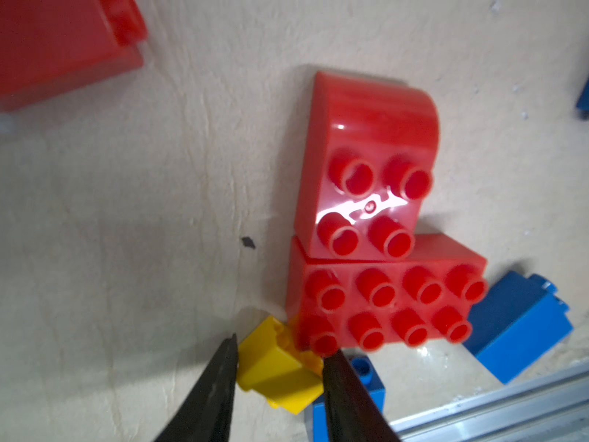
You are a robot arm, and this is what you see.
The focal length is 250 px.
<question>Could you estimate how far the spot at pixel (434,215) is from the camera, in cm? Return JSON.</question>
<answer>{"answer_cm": 10.0}</answer>
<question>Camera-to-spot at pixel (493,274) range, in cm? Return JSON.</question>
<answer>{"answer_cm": 11.8}</answer>
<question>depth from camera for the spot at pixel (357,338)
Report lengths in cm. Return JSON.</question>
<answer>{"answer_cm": 8.4}</answer>
